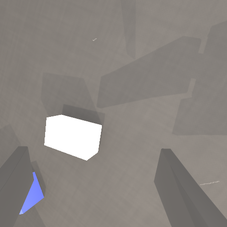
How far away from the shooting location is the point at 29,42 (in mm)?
169

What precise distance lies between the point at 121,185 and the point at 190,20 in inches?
5.39

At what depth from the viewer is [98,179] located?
0.158 metres

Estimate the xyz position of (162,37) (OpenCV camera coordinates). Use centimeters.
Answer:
(3.5, -5.4, 12.7)

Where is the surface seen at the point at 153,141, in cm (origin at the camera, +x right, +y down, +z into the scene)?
(3.1, 2.2, 13.7)

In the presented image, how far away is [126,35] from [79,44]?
1.69 inches

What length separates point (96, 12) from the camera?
0.141 metres

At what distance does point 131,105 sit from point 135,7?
73 millimetres

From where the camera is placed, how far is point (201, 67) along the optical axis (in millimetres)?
121

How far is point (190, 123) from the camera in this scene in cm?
12.7

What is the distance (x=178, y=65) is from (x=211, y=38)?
0.080ft

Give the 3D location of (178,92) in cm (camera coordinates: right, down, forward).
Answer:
(4.6, -1.5, 12.8)

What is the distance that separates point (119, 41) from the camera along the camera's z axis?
5.42 inches

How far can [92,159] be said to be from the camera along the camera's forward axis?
0.520 ft

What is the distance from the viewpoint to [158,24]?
0.127m

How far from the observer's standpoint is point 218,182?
12.5cm
